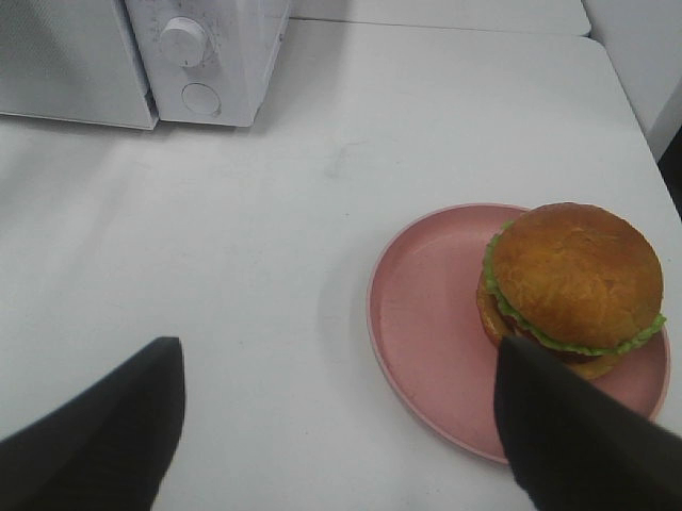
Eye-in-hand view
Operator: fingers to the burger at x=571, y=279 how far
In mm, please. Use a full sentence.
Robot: Right now, the burger at x=571, y=279 is 229 millimeters from the gripper tips.
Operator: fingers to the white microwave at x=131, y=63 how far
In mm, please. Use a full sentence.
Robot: Right now, the white microwave at x=131, y=63 is 443 millimeters from the gripper tips.
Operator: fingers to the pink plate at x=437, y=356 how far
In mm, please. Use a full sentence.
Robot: Right now, the pink plate at x=437, y=356 is 267 millimeters from the gripper tips.
